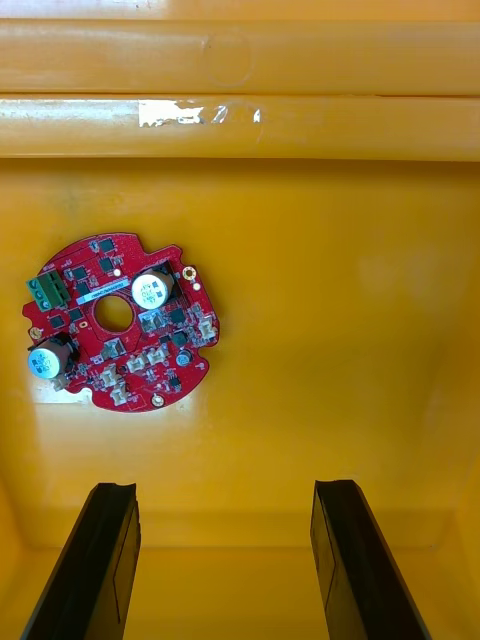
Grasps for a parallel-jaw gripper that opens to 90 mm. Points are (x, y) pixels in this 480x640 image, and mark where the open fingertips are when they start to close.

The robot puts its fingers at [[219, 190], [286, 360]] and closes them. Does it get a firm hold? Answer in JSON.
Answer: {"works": false, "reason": "misses"}

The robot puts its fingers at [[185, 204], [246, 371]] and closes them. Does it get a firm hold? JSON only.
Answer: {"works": false, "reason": "slips"}

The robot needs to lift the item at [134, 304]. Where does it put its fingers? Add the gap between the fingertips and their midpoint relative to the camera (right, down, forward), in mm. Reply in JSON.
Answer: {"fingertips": [[24, 260], [101, 410]], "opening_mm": 90, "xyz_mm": [-82, 16, 197]}

